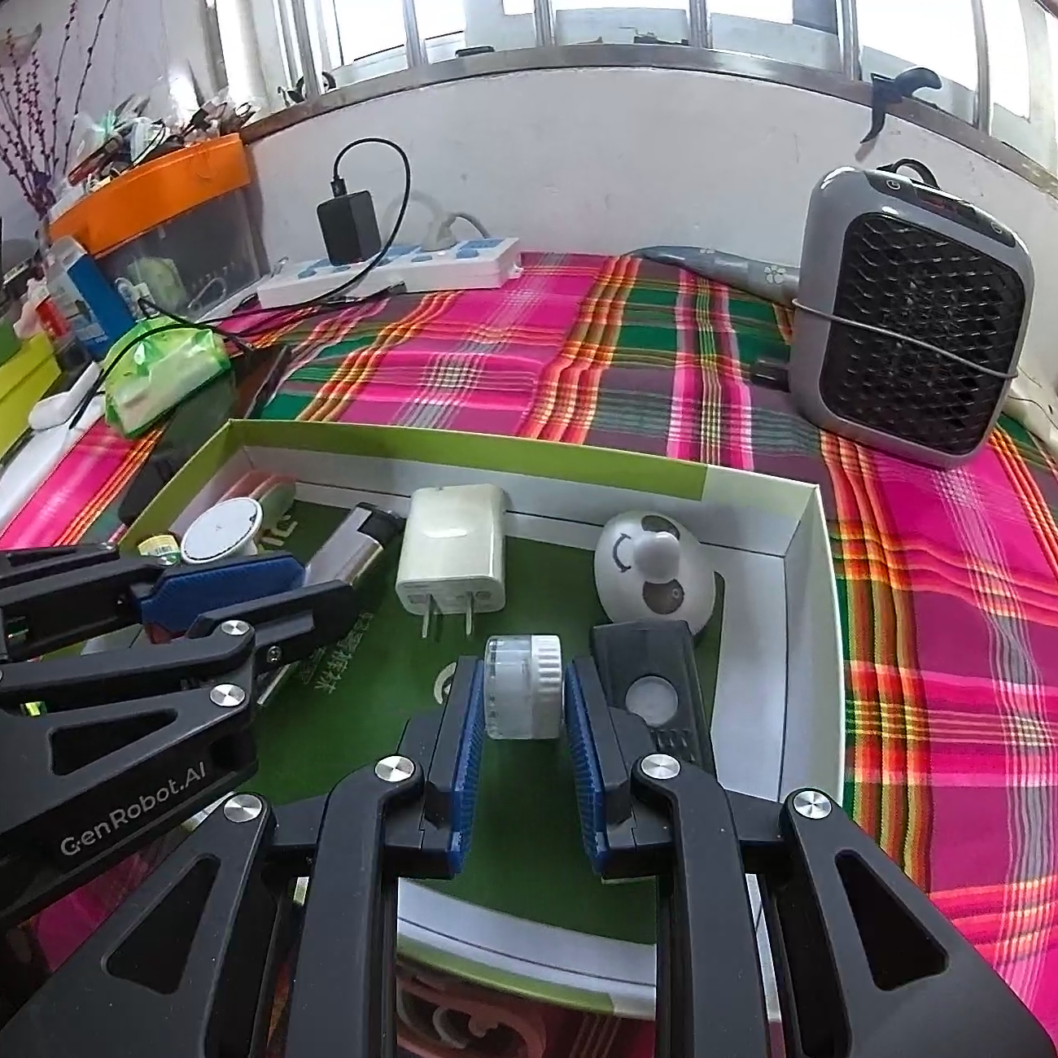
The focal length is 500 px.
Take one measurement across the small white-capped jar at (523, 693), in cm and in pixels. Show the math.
True span ≈ 2.7 cm
Edge pixels: (523, 635), (523, 740)
Apparent span = 740 − 635 = 105 px
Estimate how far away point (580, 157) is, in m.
0.355
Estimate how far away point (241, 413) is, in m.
0.250
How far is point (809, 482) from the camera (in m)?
0.187
